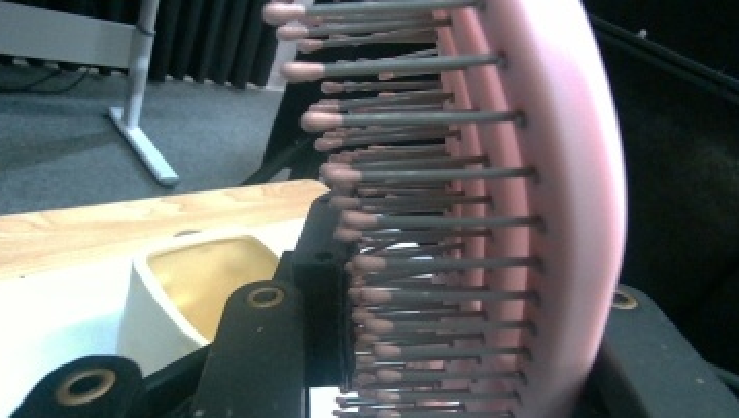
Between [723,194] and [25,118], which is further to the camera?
[25,118]

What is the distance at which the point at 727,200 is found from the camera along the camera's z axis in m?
0.948

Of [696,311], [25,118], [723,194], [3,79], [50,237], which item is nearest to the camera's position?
[50,237]

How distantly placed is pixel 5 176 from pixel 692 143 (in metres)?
1.757

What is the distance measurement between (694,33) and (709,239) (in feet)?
1.455

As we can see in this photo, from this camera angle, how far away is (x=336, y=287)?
80 mm

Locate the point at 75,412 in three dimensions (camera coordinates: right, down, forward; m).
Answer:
(-0.035, 0.024, 0.053)

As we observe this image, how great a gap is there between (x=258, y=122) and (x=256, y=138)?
0.184 meters

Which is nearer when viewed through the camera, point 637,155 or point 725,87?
point 725,87

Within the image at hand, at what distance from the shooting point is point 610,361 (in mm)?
61

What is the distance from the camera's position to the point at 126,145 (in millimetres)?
1616

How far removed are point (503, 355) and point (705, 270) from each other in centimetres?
119.8

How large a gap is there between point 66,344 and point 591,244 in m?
0.337

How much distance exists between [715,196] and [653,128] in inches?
7.67

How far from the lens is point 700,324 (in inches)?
40.47

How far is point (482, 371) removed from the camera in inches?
2.77

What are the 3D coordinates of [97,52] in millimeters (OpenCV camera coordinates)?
(-903, -520, 1487)

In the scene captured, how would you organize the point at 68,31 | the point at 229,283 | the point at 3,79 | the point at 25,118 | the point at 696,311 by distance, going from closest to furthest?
the point at 229,283
the point at 696,311
the point at 68,31
the point at 25,118
the point at 3,79

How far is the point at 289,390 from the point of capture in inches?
2.16

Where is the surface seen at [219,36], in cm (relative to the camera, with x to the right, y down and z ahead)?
(-72.9, -84.0, 217.7)

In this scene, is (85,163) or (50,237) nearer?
(50,237)

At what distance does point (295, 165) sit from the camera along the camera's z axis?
5.039ft

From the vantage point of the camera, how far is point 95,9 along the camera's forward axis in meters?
1.660
